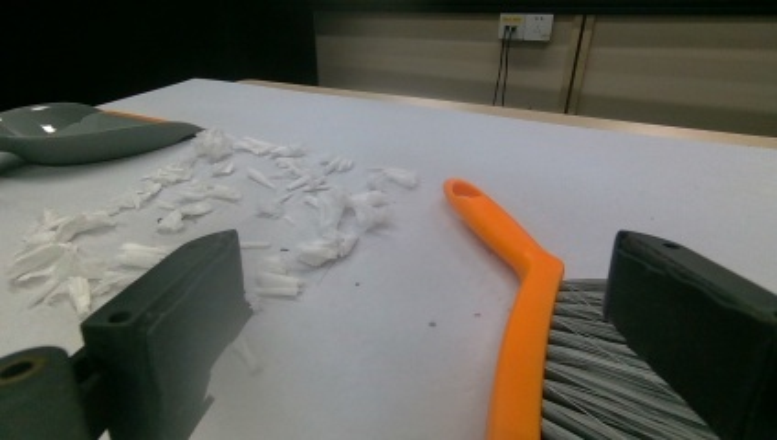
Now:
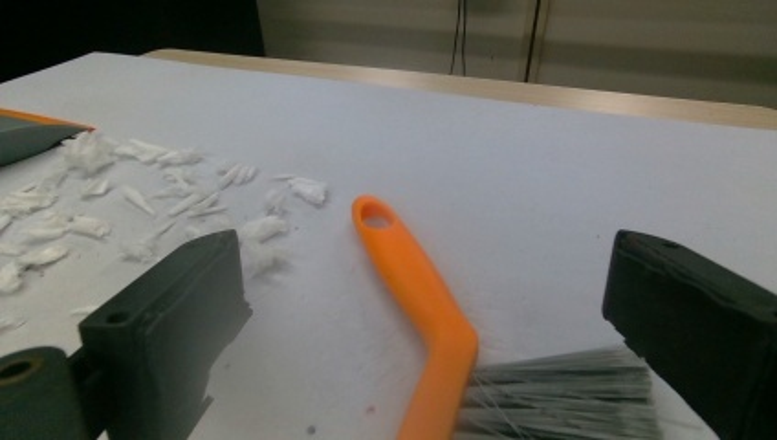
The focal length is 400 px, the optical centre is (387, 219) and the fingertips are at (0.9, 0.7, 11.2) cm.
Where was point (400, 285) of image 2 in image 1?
[493, 234]
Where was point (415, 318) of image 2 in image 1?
[508, 256]
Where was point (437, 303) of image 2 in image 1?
[527, 244]
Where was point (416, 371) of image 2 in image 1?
[512, 293]
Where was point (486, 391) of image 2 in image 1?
[576, 295]
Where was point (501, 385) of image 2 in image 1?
[587, 292]
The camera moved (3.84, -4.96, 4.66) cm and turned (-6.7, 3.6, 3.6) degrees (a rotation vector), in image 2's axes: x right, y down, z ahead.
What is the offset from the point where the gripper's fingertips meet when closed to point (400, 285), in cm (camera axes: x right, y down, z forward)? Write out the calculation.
Match in image 1: (493, 234)
Lens distortion: small
With the camera's turn undone = (493, 234) rotated by (6.7, -3.6, -3.6) degrees = (466, 181)
Disparity in y = 181 - 285 = -104 px
Pixels from centre = 181 - 219 = -38 px
Depth = (focal length × move down - pixels from centre × move ahead) / disparity = (400 × (-4.96) - (-38) × 4.66) / (-104) = (-1984 - (-177.08)) / (-104) = -1806.92 / (-104) = 17.4 cm
Right of the camera = (x - centre x) × depth / focal length = (400 - 387) × 17.4 / 400 = 0.6 cm
Down from the camera = (y - centre y) × depth / focal length = (285 - 219) × 17.4 / 400 = 2.9 cm
From the fingertips = (right, down, depth) - fingertips = (0.6, 2.9, 17.4) - (0.9, 0.7, 11.2) = (-0.3, 2.2, 6.2) cm
If I closed now, would that point be between the fingertips? no
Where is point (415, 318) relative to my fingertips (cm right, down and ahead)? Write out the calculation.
Match in image 1: (508, 256)
Lens distortion: small
With the camera's turn undone = (508, 256) rotated by (6.7, -3.6, -3.6) degrees = (481, 202)
Disparity in y = 202 - 318 = -116 px
Pixels from centre = 202 - 219 = -17 px
Depth = (focal length × move down - pixels from centre × move ahead) / disparity = (400 × (-4.96) - (-17) × 4.66) / (-116) = (-1984 - (-79.22)) / (-116) = -1904.78 / (-116) = 16.4 cm
Right of the camera = (x - centre x) × depth / focal length = (415 - 387) × 16.4 / 400 = 1.1 cm
Down from the camera = (y - centre y) × depth / focal length = (318 - 219) × 16.4 / 400 = 4.1 cm
From the fingertips = (right, down, depth) - fingertips = (1.1, 4.1, 16.4) - (0.9, 0.7, 11.2) = (0.2, 3.4, 5.2) cm
If I closed now, would that point be between the fingertips? no
